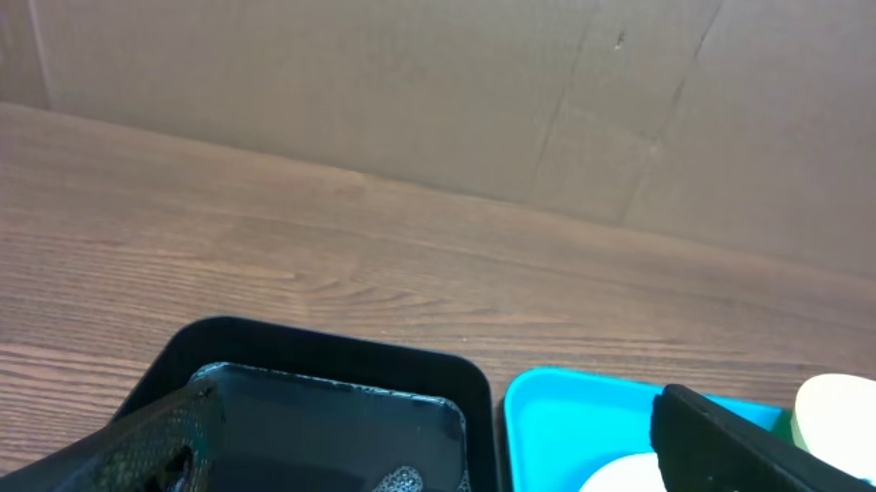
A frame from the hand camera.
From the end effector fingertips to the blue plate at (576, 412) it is 26.1 centimetres.
